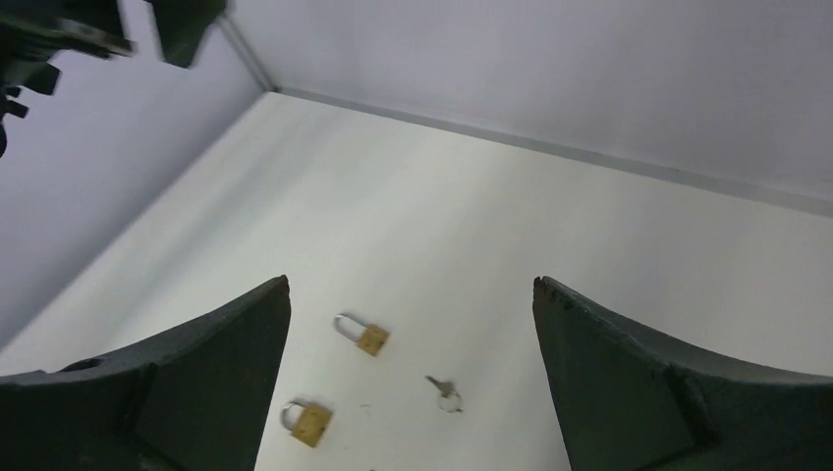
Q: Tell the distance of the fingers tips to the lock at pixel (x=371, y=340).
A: 350 millimetres
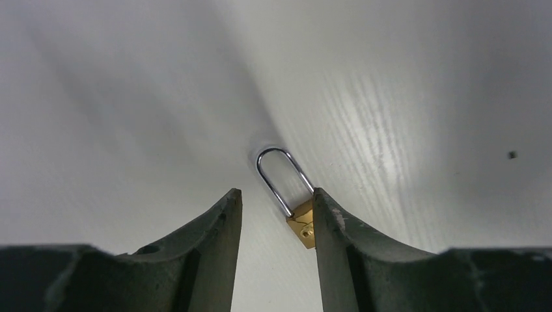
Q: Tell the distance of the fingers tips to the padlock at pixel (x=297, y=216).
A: 37 millimetres
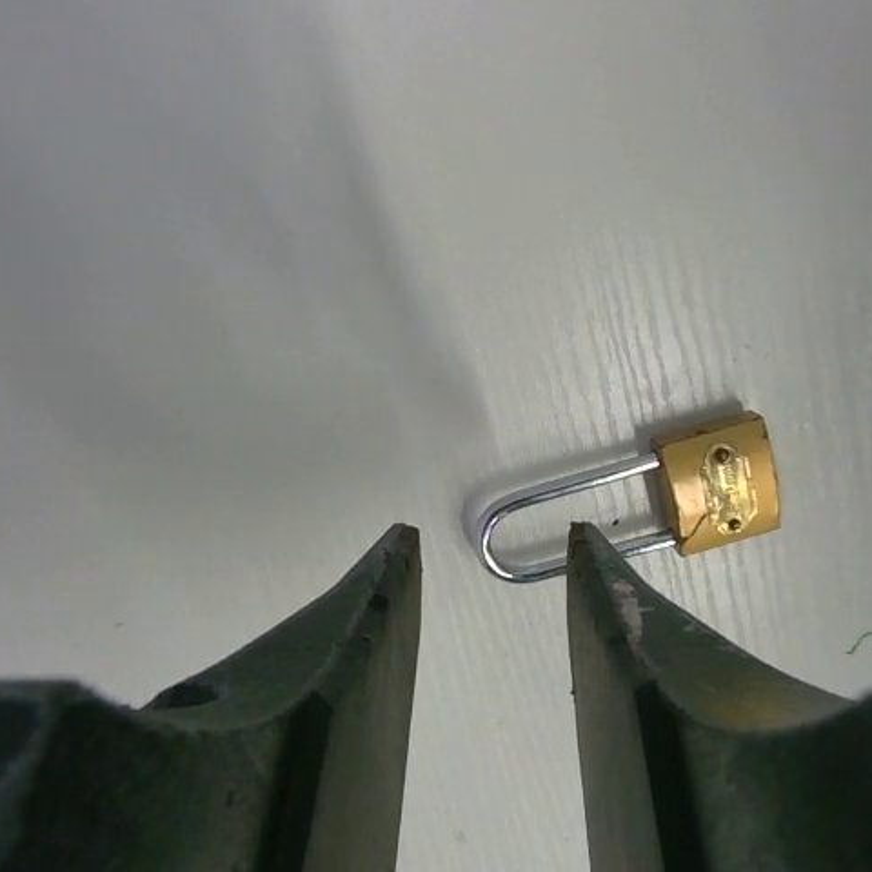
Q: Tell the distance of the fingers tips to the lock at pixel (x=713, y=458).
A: 62 millimetres
